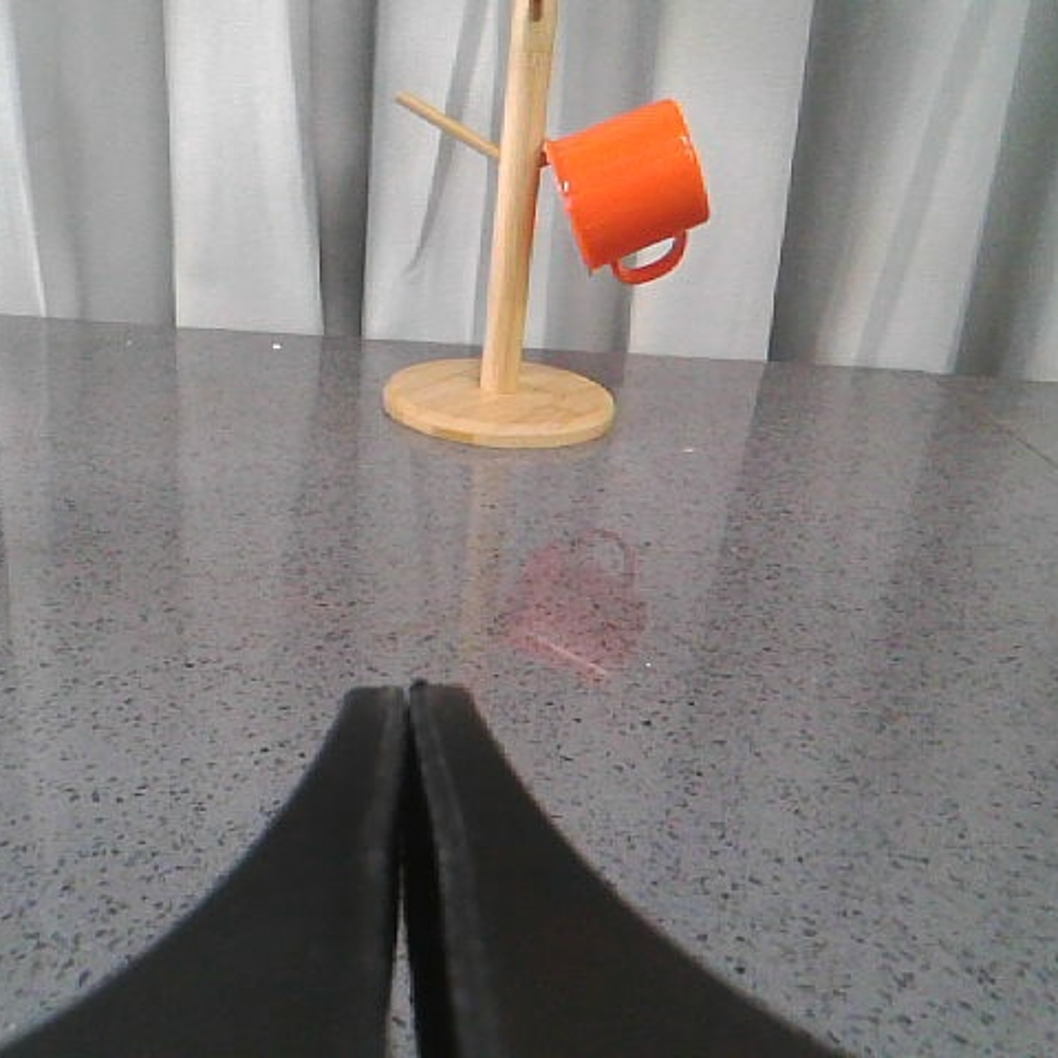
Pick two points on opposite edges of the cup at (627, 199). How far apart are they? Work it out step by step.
Physical size ~ 6.9 cm
Edge pixels: (571, 220), (702, 173)
Size in the image = sqrt((702 - 571)**2 + (220 - 173)**2) = 139 px
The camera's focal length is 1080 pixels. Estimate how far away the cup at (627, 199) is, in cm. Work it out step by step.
Depth = focal length * physical size / size in the image = 1080 * 6.9 / 139 = 53.6 cm
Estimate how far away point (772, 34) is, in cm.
65.5
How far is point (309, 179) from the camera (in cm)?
72.7
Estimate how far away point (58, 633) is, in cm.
37.1
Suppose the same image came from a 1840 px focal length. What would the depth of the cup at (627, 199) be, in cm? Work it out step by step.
Depth = focal length * physical size / size in the image = 1840 * 6.9 / 139 = 91.3 cm
